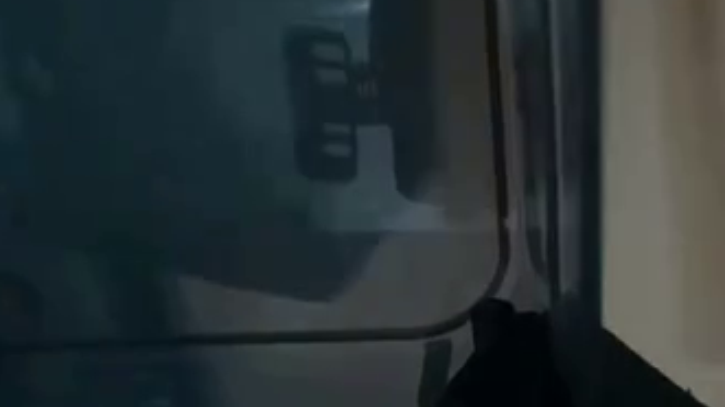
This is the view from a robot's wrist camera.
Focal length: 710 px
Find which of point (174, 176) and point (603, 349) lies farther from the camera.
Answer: point (174, 176)
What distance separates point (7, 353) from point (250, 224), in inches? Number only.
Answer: 3.8
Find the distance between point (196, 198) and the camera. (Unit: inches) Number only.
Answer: 9.6
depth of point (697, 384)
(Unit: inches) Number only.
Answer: 10.7
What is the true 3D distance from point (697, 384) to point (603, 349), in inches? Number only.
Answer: 8.8
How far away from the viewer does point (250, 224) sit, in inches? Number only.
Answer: 9.5
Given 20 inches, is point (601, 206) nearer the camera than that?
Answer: yes
